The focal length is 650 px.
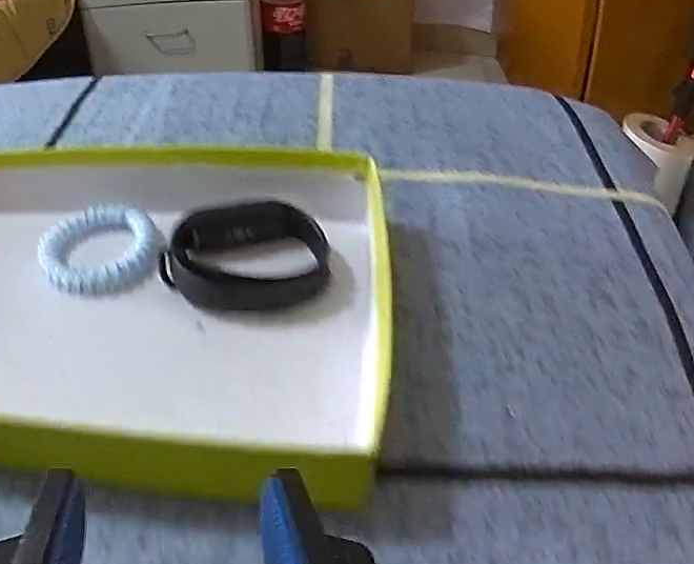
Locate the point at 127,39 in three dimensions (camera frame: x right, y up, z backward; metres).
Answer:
(-0.458, 0.548, -1.311)

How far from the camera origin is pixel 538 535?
0.594 ft

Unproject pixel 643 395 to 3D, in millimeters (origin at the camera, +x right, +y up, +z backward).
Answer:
(114, -39, -224)

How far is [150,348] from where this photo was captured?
0.737 ft

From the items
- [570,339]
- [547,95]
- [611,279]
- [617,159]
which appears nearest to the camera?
[570,339]

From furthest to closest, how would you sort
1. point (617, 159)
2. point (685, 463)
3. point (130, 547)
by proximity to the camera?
1. point (617, 159)
2. point (685, 463)
3. point (130, 547)

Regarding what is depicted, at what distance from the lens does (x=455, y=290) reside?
26.0cm

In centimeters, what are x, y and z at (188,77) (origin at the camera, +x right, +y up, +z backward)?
(-9.8, 13.5, -40.0)

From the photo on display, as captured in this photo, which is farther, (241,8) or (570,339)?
(241,8)

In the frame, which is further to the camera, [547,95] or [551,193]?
[547,95]

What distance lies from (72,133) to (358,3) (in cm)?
130.7

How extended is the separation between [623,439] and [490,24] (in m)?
1.75

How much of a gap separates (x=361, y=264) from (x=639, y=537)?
0.495ft

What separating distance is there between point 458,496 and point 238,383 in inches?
3.27

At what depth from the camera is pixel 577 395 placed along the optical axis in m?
0.22

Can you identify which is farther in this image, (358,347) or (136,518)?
(358,347)

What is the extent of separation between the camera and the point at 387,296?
20.7cm

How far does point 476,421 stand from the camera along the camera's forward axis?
0.21 meters

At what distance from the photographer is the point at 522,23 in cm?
131.7

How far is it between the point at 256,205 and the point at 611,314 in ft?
0.51

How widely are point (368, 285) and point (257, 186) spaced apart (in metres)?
0.07

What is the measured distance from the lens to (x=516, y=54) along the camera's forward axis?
4.597ft

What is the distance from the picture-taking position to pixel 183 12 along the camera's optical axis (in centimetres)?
128.1
